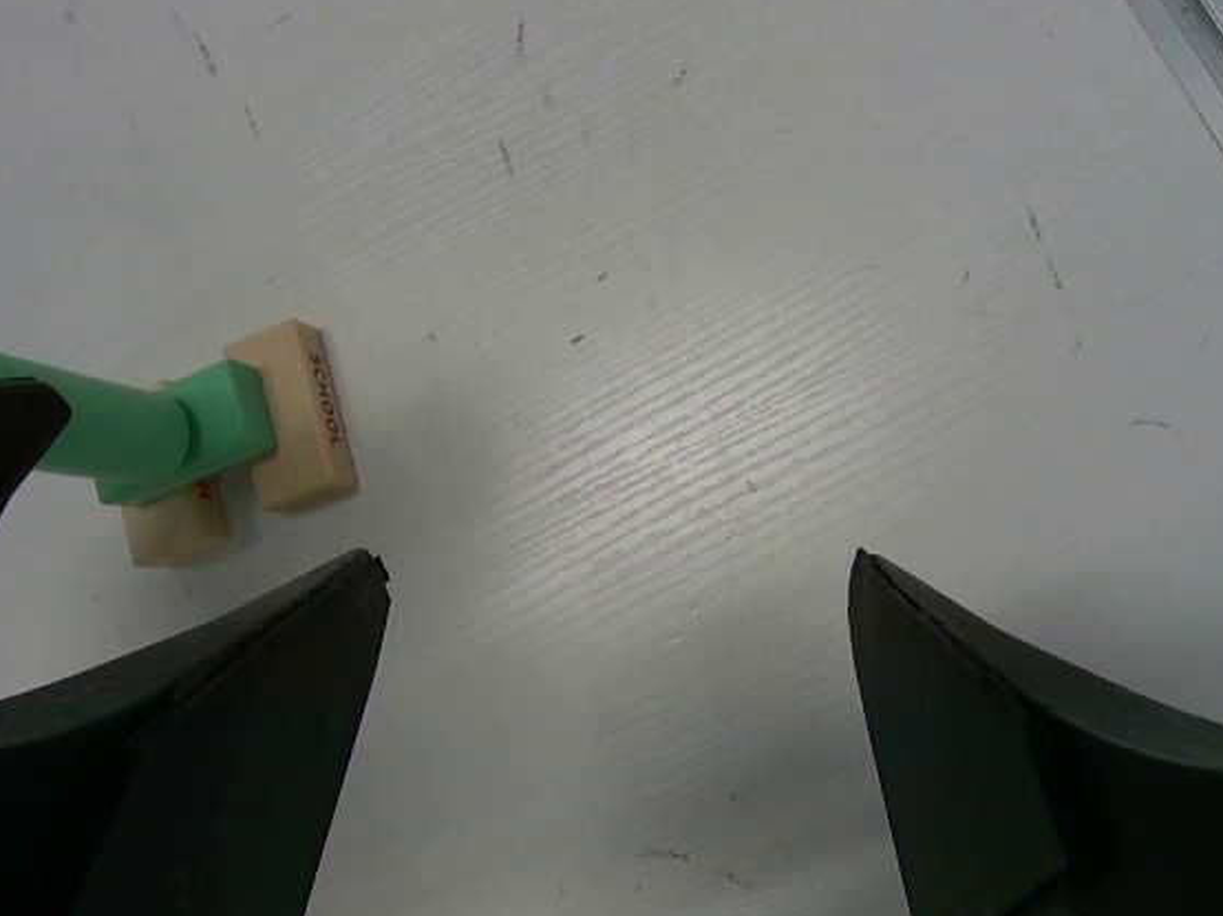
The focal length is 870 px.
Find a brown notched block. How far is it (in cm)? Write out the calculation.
Position in the image: (310, 471)
Opposite edges: (269, 330), (311, 504)
Apparent size = sqrt((311 - 269)**2 + (504 - 330)**2) = 179 px
True size ~ 6.1 cm
Distance = focal length * true size / apparent size = 870 * 6.1 / 179 = 29.6 cm
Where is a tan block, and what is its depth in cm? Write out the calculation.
Position in the image: (182, 526)
Opposite edges: (129, 543), (225, 511)
Apparent size = sqrt((225 - 129)**2 + (543 - 511)**2) = 101 px
True size ~ 3.4 cm
Distance = focal length * true size / apparent size = 870 * 3.4 / 101 = 29.3 cm
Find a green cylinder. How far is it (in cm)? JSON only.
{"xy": [129, 433], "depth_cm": 25.2}
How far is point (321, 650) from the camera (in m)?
0.120
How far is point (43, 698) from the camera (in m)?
0.084
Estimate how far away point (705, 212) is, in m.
0.273
